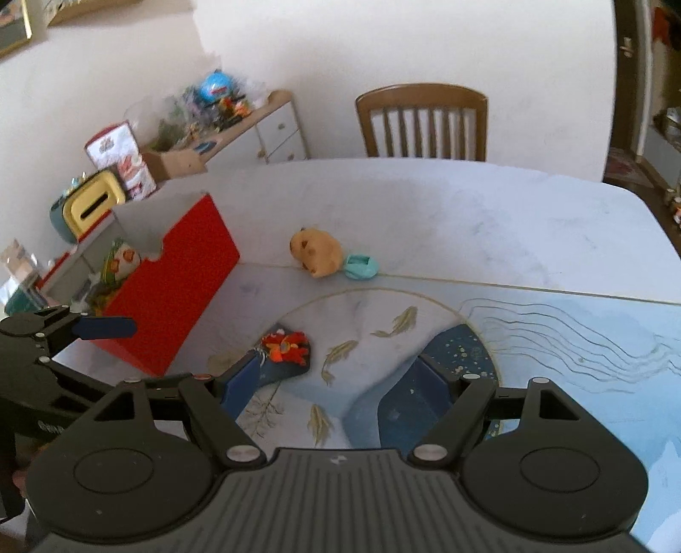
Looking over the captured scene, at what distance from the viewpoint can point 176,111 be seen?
880 millimetres

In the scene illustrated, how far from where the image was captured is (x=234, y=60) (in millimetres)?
1043

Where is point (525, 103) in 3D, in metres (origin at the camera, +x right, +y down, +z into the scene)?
(0.674, -0.644, 0.856)

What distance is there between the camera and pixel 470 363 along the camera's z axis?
0.255 meters

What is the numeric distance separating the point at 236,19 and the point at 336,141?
0.703 m

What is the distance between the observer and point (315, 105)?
1.132m

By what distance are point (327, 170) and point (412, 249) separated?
28.2 cm

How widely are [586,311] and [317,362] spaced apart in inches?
11.05

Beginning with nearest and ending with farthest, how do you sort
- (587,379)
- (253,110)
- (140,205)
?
(587,379) → (140,205) → (253,110)

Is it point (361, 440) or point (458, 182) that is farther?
point (458, 182)

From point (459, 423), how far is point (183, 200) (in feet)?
1.396

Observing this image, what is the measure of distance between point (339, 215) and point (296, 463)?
1.386 ft

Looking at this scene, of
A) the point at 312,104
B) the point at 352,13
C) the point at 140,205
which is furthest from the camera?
the point at 312,104

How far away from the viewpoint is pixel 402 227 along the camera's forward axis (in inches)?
15.89

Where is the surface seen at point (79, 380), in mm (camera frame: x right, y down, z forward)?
(-131, 49, 117)

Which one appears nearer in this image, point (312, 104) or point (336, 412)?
point (336, 412)

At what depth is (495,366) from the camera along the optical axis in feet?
0.807

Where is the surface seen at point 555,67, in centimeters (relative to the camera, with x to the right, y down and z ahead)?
(75.1, -74.3, 70.6)

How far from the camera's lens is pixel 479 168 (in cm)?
47.2

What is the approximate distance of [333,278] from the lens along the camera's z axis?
1.193 ft

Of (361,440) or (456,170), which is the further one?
(456,170)

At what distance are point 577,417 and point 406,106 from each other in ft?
3.621

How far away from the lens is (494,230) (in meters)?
0.364
